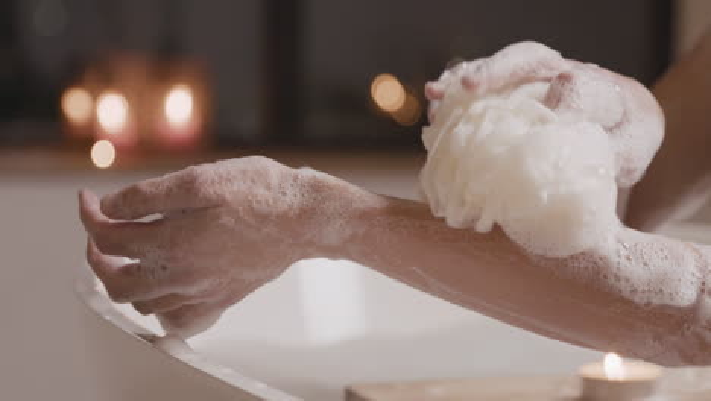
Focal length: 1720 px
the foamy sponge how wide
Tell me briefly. About 12.0 centimeters.
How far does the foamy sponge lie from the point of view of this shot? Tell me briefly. Approximately 94.1 centimeters.
